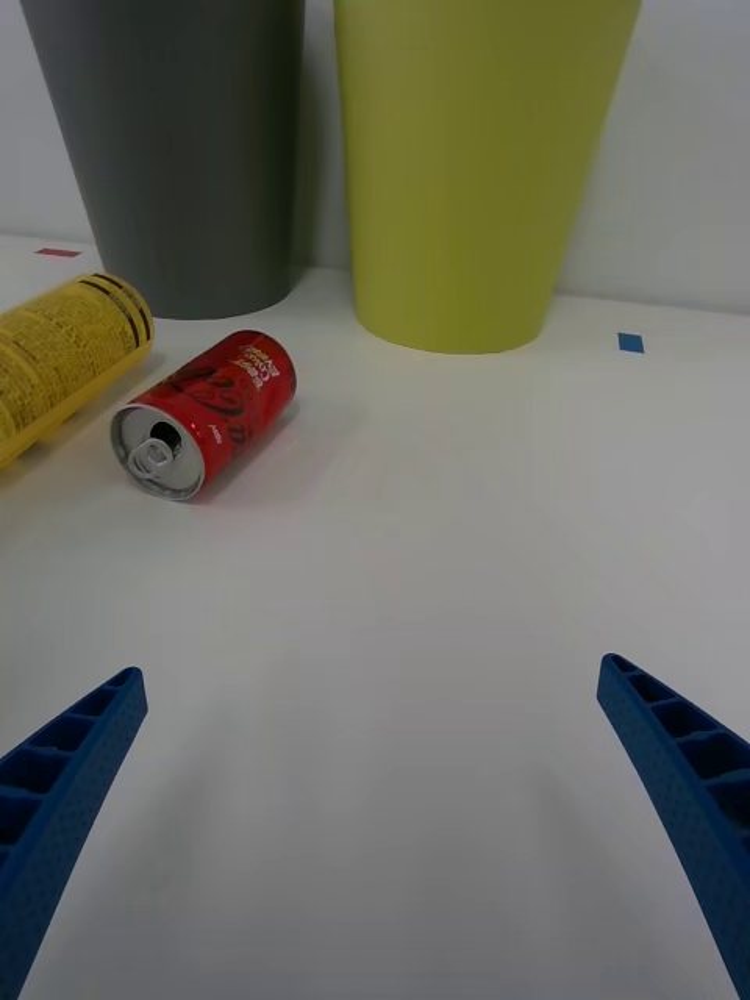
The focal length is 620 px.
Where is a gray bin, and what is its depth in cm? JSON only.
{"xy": [174, 142], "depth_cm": 40.7}
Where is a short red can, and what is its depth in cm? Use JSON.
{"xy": [208, 410], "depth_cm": 29.3}
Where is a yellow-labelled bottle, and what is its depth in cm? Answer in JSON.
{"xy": [60, 363], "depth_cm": 32.6}
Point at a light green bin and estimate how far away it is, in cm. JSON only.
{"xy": [477, 158], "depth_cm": 37.0}
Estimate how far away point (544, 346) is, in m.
0.485
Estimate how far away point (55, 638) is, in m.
0.237
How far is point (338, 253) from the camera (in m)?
0.610
